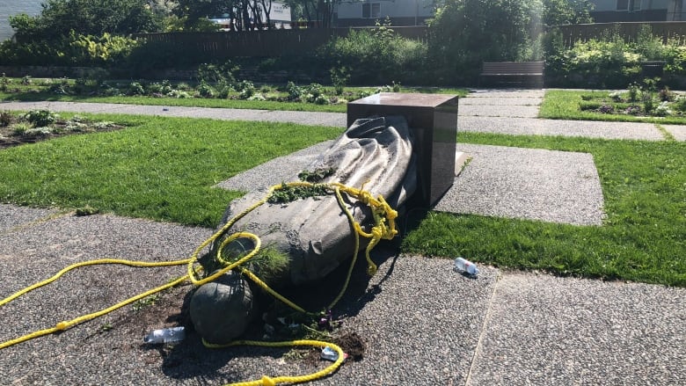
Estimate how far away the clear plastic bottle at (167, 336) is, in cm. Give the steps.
Opposite edges: (144, 338), (185, 333)
Actual span ≈ 25.8 cm
Span in the image = √((185 − 144)² + (338 − 333)²) = 41 px
Focal length ≈ 560 px
Depth = focal length × actual span / span in the image = 560 × 25.8 / 41 = 352.4 cm
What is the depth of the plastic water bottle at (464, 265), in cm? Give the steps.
Opposite edges: (453, 261), (478, 273)
Actual span ≈ 21.1 cm
Span in the image = √((478 − 453)² + (273 − 261)²) = 28 px
Depth = focal length × actual span / span in the image = 560 × 21.1 / 28 = 422.0 cm
